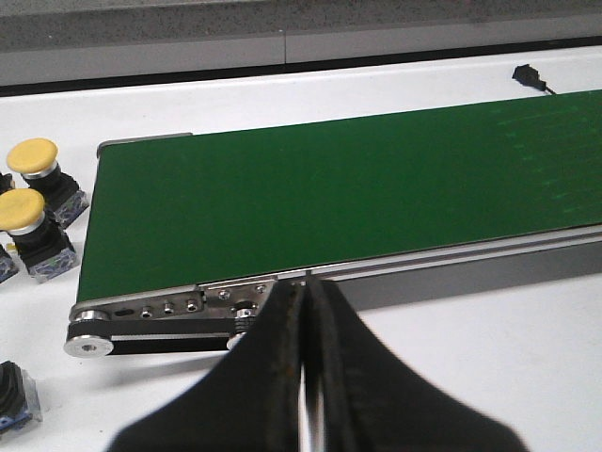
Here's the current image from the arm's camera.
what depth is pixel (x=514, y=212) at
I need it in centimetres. about 34.3 cm
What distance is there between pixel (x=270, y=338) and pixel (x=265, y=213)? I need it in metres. about 0.257 m
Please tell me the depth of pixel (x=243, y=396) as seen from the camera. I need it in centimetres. about 6.7 cm
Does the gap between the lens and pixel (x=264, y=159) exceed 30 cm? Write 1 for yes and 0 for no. 1
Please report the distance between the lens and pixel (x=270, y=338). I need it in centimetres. about 8.7 cm
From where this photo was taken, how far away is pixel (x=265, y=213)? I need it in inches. about 13.5 in
